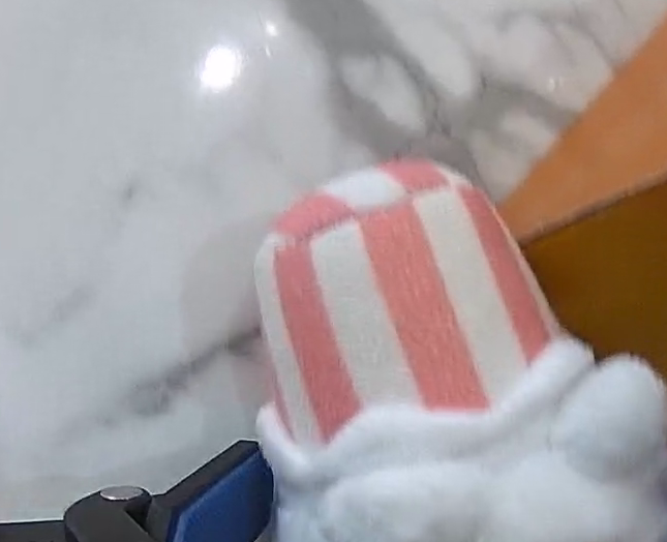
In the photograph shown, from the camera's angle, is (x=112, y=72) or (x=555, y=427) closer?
(x=555, y=427)

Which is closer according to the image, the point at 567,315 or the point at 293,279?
the point at 293,279

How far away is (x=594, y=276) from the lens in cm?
14.4

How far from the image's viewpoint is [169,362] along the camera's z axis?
0.164m

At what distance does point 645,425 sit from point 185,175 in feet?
0.389

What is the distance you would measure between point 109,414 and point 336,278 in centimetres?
6.3

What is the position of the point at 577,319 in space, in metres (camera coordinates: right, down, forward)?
(0.050, 0.010, 0.154)

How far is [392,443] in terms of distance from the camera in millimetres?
101

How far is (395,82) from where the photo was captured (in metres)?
0.215

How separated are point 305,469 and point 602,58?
21.1cm

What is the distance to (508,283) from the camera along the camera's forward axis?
116mm

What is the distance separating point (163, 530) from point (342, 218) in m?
0.059

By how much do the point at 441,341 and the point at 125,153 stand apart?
0.099 meters

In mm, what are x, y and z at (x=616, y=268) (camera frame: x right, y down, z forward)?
(53, -1, 139)

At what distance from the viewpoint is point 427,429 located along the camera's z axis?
3.95 inches

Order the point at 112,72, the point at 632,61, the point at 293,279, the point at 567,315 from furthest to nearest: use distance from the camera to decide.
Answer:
1. the point at 632,61
2. the point at 112,72
3. the point at 567,315
4. the point at 293,279

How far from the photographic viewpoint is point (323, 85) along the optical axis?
20.3 centimetres

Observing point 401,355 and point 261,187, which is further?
point 261,187

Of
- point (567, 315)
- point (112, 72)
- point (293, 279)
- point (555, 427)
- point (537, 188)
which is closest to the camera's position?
point (555, 427)

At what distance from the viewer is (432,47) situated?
0.740ft

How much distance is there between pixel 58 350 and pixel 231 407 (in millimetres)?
40

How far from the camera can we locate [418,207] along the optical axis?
12.6 centimetres

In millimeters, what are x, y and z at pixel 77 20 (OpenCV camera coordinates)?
(-65, -61, 177)
